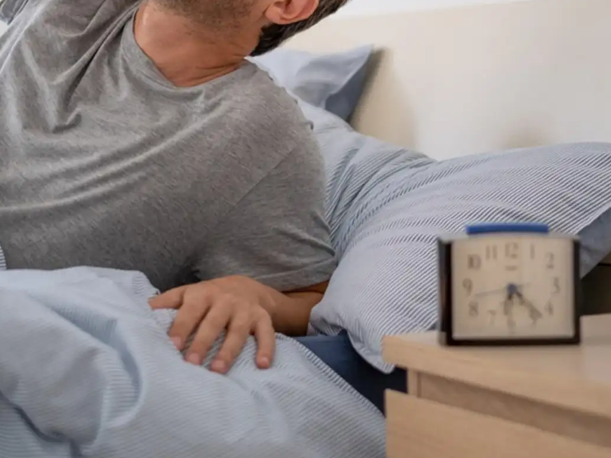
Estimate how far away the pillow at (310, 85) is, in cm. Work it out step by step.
Endpoints: (253, 60), (376, 61)
Actual size ≈ 20.5 cm
Size in the image = √((376 − 253)² + (61 − 60)²) = 123 px
Focal length ≈ 1160 px
Distance = focal length × actual size ÷ size in the image = 1160 × 20.5 ÷ 123 = 193.3 cm
